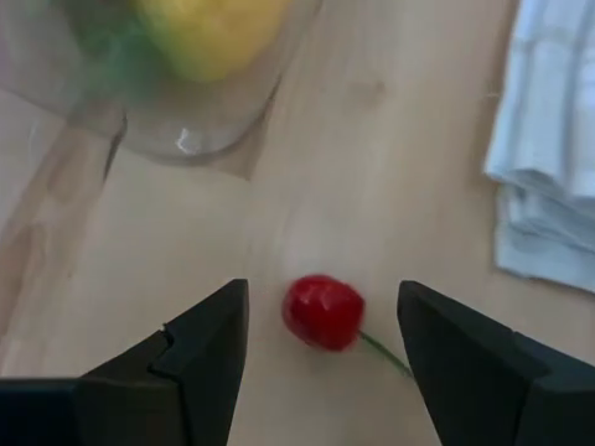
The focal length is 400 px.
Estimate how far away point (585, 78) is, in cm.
12.8
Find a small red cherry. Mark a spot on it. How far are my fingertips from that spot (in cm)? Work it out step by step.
Where the fingertips would meet: at (325, 297), depth: about 11.0 cm
Small red cherry: at (322, 304), depth: about 11.2 cm
Forward = object depth - fingertip depth = 11.2 - 11.0 = 0.2 cm
Right of the fingertips: about 0.0 cm
Down from the fingertips: about 0.3 cm
Distance = sqrt(forward^2 + right^2 + down^2) = sqrt(0.2^2 + 0.0^2 + 0.3^2) = 0.4 cm
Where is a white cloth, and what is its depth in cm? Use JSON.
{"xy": [584, 160], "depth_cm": 11.9}
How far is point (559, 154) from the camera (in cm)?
12.4
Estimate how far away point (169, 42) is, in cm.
10.2
